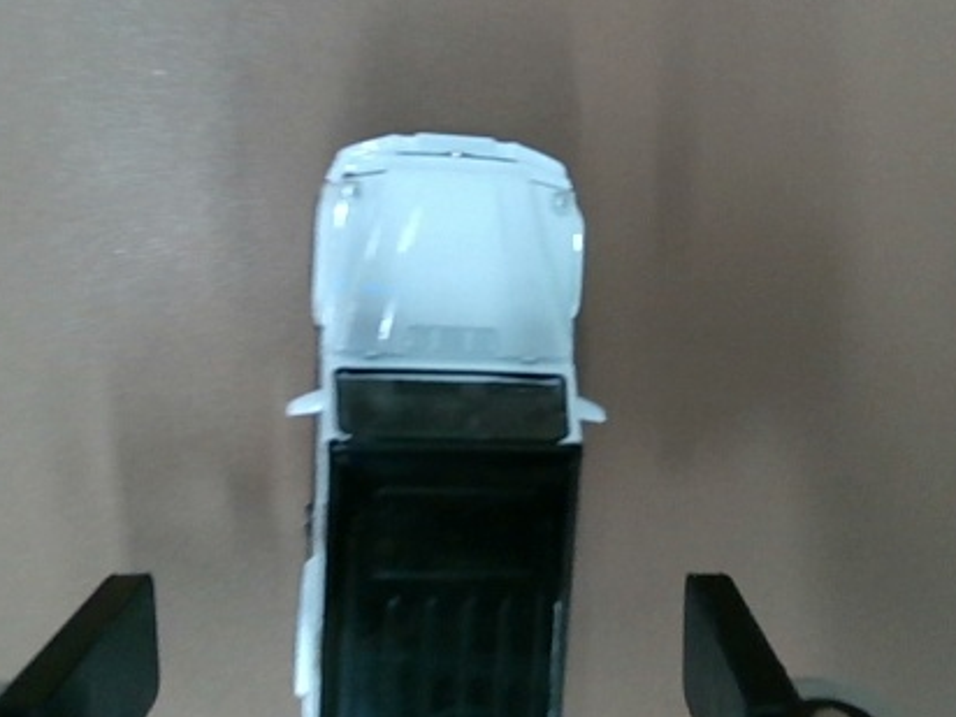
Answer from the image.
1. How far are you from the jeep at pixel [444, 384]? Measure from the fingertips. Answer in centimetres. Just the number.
4.0
